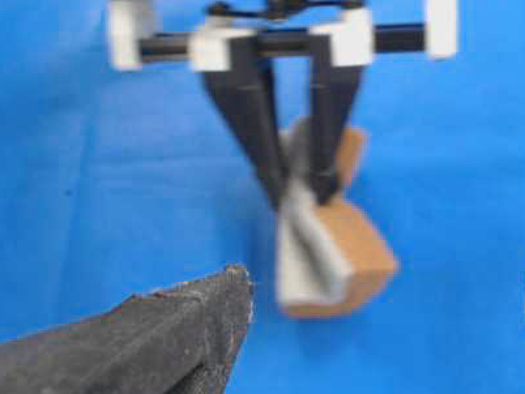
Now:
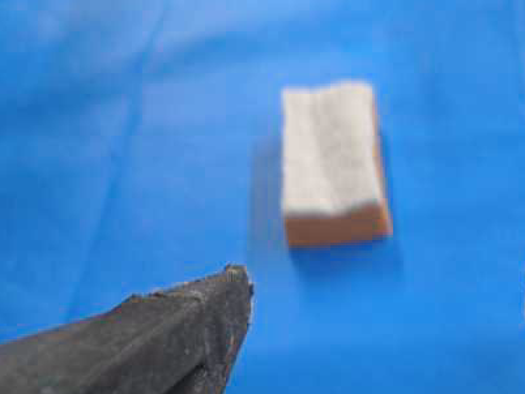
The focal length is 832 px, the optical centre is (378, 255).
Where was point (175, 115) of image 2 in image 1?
[138, 134]
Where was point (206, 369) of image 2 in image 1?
on the gripper
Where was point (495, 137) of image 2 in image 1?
[520, 166]
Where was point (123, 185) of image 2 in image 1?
[83, 239]
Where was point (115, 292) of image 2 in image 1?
hidden
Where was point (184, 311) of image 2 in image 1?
on the gripper
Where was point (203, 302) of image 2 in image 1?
on the gripper
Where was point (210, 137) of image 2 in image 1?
[181, 167]
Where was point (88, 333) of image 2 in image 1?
on the gripper
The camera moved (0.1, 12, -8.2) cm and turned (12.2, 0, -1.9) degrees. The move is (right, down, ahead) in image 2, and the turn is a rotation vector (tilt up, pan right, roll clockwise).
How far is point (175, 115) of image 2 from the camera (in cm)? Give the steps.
Same point in image 1: (138, 134)
Lens distortion: small
Without the rotation = (138, 134) rotated by (-12.2, 0, 1.9) degrees = (141, 304)
Parallax in y = 304 - 115 = 189 px
Pixels from centre = 304 - 255 = 49 px
Depth = (focal length * move down - pixels from centre * move ahead) / parallax = (832 * 12 - 49 * (-8.2)) / 189 = (9984 - (-401.8)) / 189 = 10385.8 / 189 = 55.0 cm
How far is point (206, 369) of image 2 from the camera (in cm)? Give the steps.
Same point in image 1: it moves with the camera, so can't triangulate
Depth by eye ~ 14.3 cm
